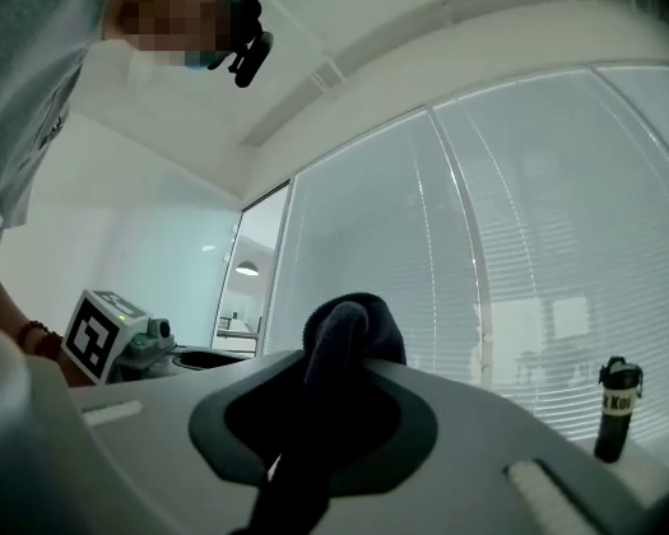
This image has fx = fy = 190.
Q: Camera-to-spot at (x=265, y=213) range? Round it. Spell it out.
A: one hundred eighty-five centimetres
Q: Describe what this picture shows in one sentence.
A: A wide-angle view shows a dark cloth in front of the camera, a person on the left by a cube with a black-and-white marker, and a dark bottle on the right.
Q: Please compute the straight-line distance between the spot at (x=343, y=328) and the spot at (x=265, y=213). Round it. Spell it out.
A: one hundred ninety-eight centimetres
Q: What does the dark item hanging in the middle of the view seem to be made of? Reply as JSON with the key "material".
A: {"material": "fabric"}
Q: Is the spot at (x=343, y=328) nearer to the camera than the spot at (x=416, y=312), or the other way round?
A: the spot at (x=343, y=328)
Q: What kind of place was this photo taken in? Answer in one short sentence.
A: It is an indoor room with white walls and large glass panels with blinds.
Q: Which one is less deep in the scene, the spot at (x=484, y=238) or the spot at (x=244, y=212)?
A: the spot at (x=484, y=238)
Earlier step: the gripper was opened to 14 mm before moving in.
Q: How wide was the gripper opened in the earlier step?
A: 14 mm
